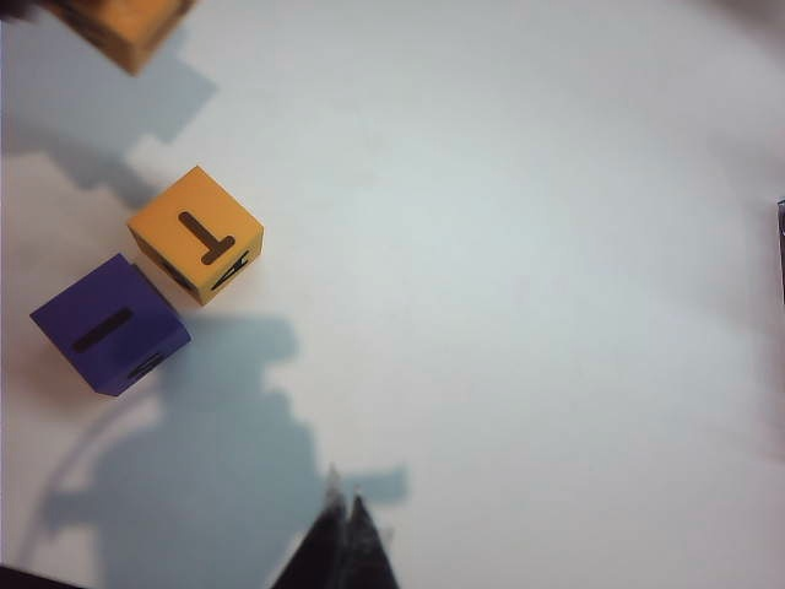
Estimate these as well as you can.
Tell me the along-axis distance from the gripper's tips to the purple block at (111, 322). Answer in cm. 16.7 centimetres
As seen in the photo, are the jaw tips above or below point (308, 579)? Above
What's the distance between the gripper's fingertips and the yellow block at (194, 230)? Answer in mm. 242 millimetres
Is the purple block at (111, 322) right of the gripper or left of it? Left
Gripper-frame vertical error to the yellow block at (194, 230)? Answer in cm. 4.8 centimetres down
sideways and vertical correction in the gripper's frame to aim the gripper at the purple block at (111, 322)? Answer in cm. 14.0 centimetres to the left, 7.8 centimetres down
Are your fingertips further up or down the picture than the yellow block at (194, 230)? Down
